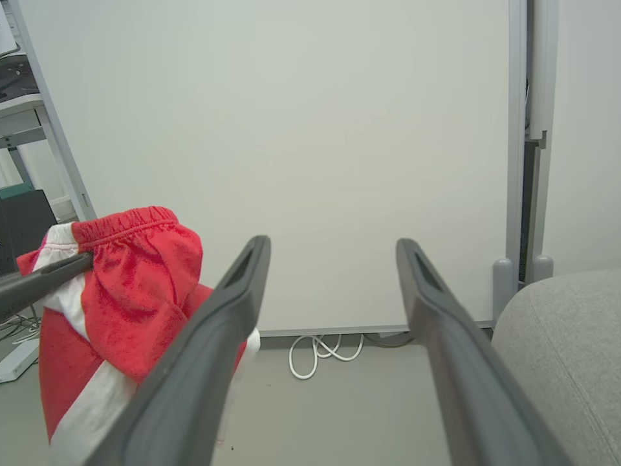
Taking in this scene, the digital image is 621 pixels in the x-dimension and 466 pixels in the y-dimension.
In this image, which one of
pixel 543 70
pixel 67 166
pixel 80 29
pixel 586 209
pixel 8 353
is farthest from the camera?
pixel 8 353

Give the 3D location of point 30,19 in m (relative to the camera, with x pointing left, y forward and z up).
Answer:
(0.603, 0.687, 0.461)

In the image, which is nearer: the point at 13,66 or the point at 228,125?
the point at 228,125

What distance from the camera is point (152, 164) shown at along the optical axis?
0.759 metres

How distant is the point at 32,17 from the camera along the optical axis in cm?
68.4

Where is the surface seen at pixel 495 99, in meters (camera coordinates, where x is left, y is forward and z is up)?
(-0.340, 0.557, 0.246)

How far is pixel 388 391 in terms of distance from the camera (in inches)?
28.02

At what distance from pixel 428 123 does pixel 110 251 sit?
22.43 inches

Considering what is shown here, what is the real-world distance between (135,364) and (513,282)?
0.747m

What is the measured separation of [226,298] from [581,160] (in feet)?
2.424

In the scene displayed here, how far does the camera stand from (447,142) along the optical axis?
603 mm

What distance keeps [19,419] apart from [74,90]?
0.863 meters

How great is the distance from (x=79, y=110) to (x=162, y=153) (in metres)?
0.215

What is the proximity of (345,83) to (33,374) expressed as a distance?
1.269 meters

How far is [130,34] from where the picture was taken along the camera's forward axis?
2.149 ft

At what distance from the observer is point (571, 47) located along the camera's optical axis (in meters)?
0.496

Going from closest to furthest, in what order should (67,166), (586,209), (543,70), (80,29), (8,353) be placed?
(543,70) → (586,209) → (80,29) → (67,166) → (8,353)

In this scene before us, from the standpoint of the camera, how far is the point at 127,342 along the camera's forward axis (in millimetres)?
206

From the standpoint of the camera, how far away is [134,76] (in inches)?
27.06

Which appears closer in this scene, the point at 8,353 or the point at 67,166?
the point at 67,166

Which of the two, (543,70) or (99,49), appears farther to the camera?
(99,49)

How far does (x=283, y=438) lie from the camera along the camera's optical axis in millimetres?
661

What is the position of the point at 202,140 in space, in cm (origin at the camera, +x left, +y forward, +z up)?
(23.7, 71.1, 20.1)
